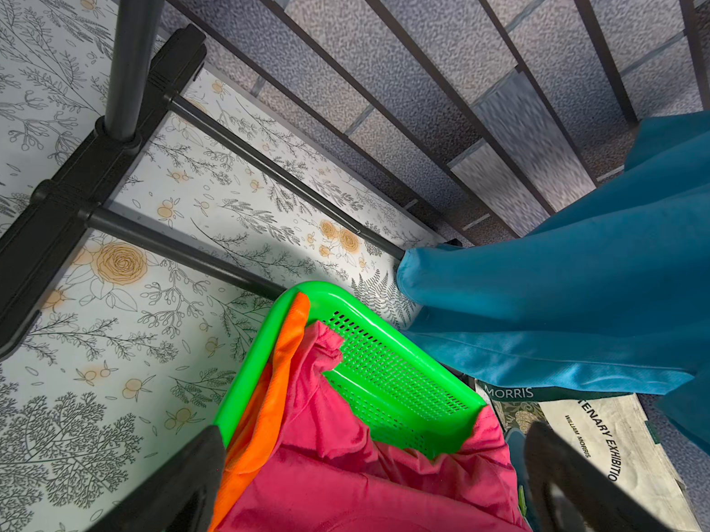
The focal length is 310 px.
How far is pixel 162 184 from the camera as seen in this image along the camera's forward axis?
34.3cm

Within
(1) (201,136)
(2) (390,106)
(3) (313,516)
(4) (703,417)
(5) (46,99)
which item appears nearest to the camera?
(4) (703,417)

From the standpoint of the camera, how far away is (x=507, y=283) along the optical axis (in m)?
0.380

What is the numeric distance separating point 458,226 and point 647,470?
0.516 metres

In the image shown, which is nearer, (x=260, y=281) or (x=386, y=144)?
(x=260, y=281)

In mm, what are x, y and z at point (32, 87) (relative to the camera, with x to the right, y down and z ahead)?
(-296, -154, 298)

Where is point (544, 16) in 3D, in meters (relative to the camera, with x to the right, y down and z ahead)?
(0.244, -0.300, 0.378)

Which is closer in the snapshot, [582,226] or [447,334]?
[582,226]

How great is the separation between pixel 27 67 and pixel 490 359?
1.851ft

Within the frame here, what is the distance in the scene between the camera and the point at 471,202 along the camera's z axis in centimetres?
65.4

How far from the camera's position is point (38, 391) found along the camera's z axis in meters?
0.237

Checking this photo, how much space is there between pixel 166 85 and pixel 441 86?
0.366 meters

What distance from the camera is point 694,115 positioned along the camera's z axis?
1.356 ft

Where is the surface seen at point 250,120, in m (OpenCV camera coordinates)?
(-0.150, -0.198, 0.451)

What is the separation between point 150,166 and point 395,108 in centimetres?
35.6

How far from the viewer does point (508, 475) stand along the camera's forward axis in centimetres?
38.5

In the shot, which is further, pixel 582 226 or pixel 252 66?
pixel 252 66

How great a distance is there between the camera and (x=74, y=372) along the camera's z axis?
0.826ft

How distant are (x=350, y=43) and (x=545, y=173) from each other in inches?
16.70

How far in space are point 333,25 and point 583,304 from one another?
1.474 feet

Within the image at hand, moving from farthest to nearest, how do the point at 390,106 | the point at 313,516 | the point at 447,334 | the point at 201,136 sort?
the point at 390,106 → the point at 447,334 → the point at 201,136 → the point at 313,516

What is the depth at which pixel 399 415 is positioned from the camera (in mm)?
437

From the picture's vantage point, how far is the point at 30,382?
23.6cm
